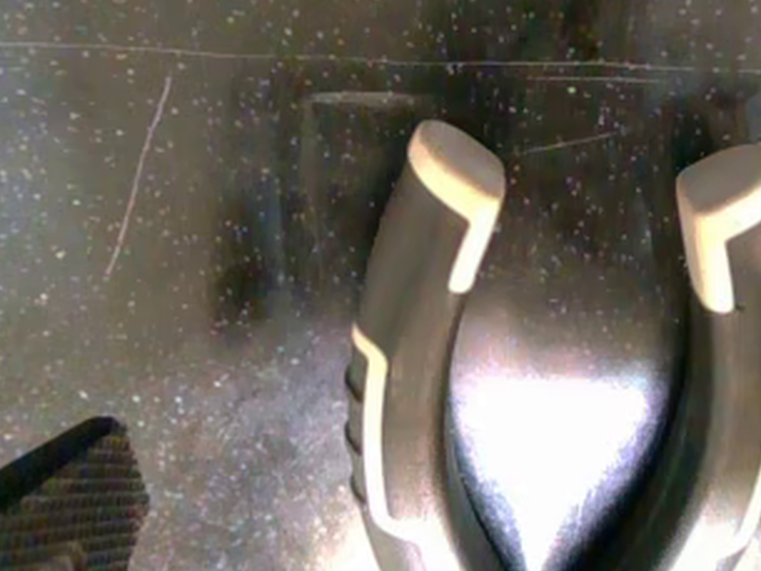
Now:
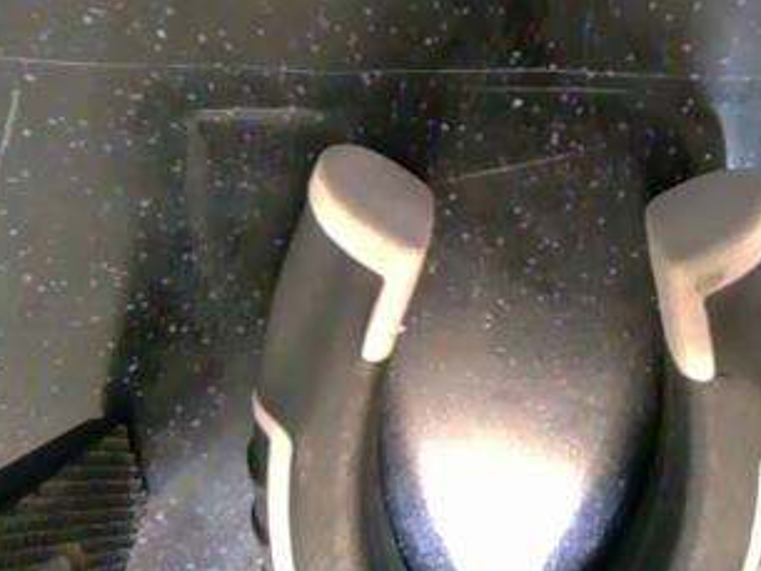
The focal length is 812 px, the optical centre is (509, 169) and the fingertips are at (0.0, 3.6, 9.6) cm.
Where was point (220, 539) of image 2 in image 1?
[308, 468]
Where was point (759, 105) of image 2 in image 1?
out of view
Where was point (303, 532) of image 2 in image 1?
[392, 441]
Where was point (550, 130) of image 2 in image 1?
[597, 113]
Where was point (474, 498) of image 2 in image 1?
[527, 432]
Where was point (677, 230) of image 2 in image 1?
[702, 189]
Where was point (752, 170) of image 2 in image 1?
out of view
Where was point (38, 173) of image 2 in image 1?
[181, 144]
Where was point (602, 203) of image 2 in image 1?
[639, 175]
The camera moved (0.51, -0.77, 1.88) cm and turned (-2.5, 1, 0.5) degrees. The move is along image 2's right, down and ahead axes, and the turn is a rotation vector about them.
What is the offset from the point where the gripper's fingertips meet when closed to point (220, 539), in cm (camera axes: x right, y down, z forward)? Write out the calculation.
Match in image 1: (308, 468)
Lens distortion: small
Corrected for the turn = (308, 468) rotated by (2.5, -1, -0.5) degrees = (298, 431)
Parallax in y = 431 - 539 = -108 px
Pixels from centre = 431 - 169 = 262 px
Depth = (focal length × move down - pixels from centre × move ahead) / parallax = (812 × (-0.77) - 262 × 1.88) / (-108) = (-625.24 - 492.56) / (-108) = -1117.8 / (-108) = 10.3 cm
Right of the camera = (x - centre x) × depth / focal length = (220 - 509) × 10.3 / 812 = -3.7 cm
Down from the camera = (y - centre y) × depth / focal length = (539 - 169) × 10.3 / 812 = 4.7 cm
From the fingertips = (right, down, depth) - fingertips = (-3.7, 4.7, 10.3) - (0.0, 3.6, 9.6) = (-3.7, 1.1, 0.7) cm
If I closed now, would that point be between the fingertips? maybe
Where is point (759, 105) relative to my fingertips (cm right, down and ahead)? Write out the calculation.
Match in image 1: out of view, so can't triangulate
Estimated depth ≈ 8.5 cm
Right of the camera = (x - centre x) × depth / focal length = (759 - 509) × 8.5 / 812 = 2.6 cm
Down from the camera = (y - centre y) × depth / focal length = (105 - 169) × 8.5 / 812 = -0.7 cm
From the fingertips = (right, down, depth) - fingertips = (2.6, -0.7, 8.5) - (0.0, 3.6, 9.6) = (2.6, -4.3, -1.1) cm
If I closed now, would that point be between the fingertips? no
